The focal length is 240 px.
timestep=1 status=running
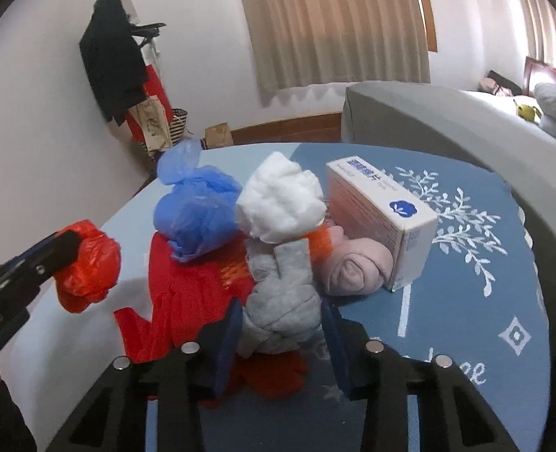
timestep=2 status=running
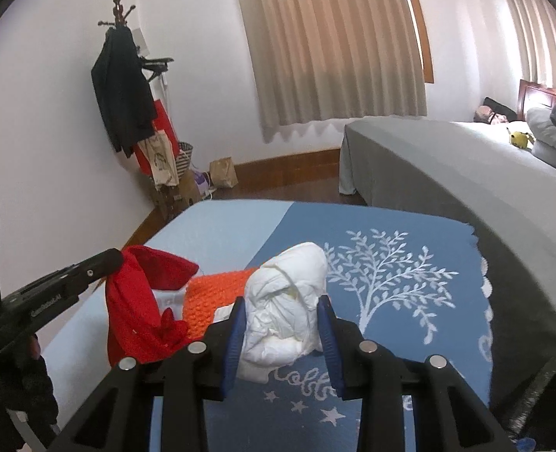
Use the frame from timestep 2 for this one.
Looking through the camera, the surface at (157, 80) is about 61.5 inches away.
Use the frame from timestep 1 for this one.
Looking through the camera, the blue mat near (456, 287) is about 5.4 inches away.
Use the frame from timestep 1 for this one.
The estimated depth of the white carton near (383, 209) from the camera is 5.2 inches.
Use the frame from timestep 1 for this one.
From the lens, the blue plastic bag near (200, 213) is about 5.4 inches away.
